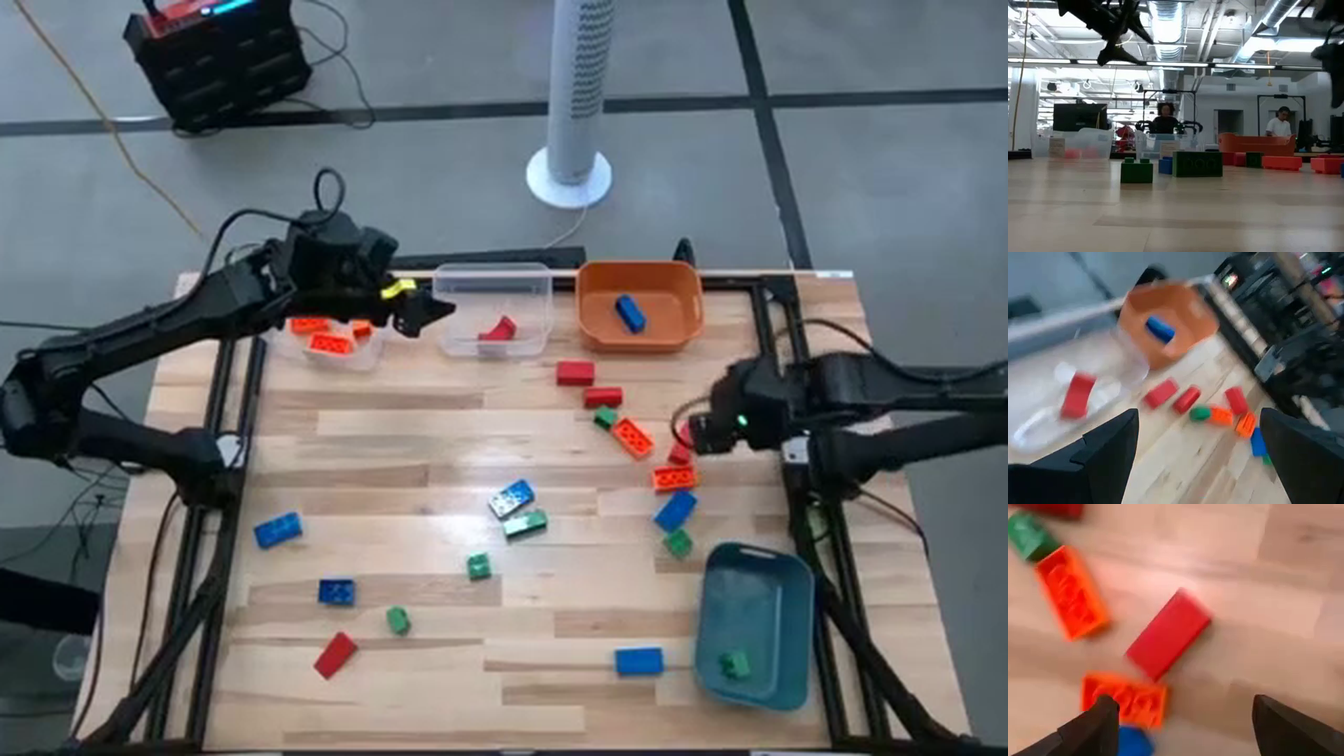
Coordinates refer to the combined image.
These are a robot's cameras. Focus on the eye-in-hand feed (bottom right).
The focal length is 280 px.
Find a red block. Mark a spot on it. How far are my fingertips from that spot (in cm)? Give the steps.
Where the fingertips would meet: at (1185, 709), depth ≈ 10.9 cm
Red block: at (1169, 633), depth ≈ 18.9 cm
Forward = object depth - fingertip depth = 18.9 - 10.9 = 8.0 cm
Right of the fingertips ≈ -0.3 cm
Down from the fingertips ≈ -3.8 cm
Total distance = √(forward² + right² + down²) = √(8.0² + (-0.3)² + (-3.8)²) = 8.9 cm
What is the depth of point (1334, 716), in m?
0.20
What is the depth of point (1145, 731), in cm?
22.8
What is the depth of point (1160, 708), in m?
0.20
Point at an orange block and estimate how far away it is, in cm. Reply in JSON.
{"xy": [1126, 700], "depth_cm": 20.9}
